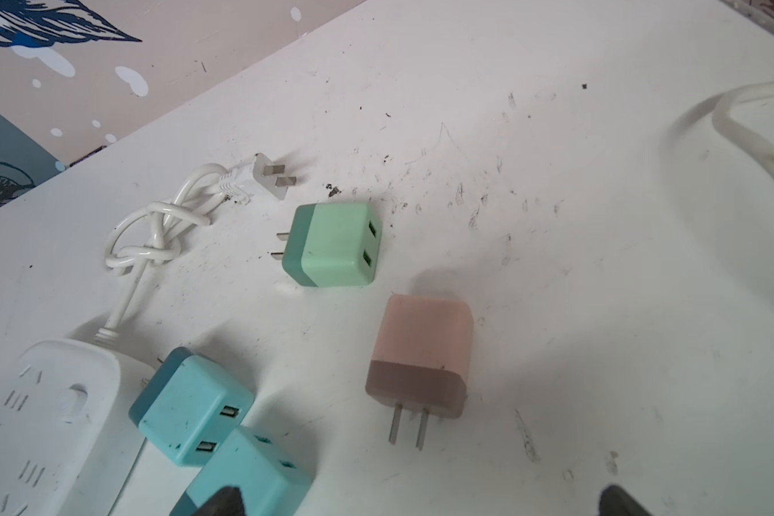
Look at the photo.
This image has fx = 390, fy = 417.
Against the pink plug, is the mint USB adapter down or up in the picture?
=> Up
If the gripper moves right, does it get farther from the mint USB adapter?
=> Yep
